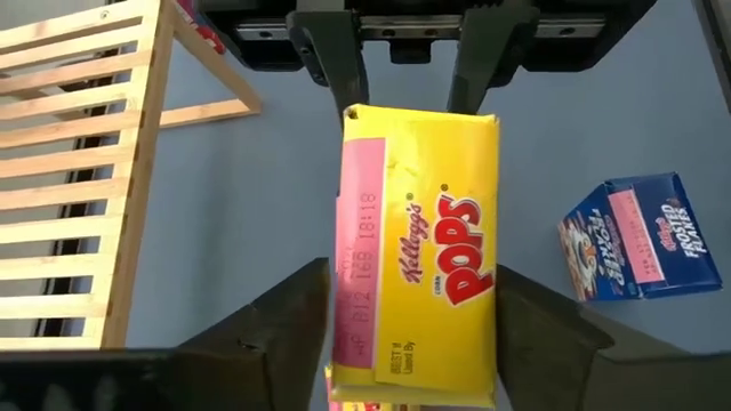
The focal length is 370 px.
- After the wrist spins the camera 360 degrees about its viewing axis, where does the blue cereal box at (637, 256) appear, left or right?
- right
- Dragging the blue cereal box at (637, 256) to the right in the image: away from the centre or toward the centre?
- away from the centre
